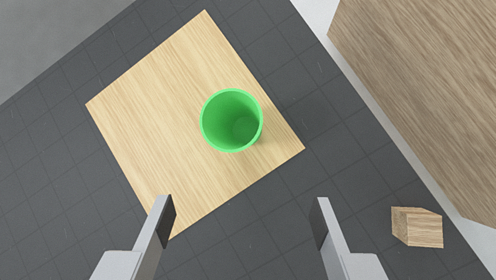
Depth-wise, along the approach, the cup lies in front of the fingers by 6.6 inches.
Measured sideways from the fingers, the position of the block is 7.7 inches right.
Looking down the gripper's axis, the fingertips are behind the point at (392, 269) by 1.6 inches.
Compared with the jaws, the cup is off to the left.
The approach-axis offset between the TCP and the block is 2.0 inches.
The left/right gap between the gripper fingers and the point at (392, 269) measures 7.4 inches right.
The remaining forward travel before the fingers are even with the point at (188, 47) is 10.6 inches.
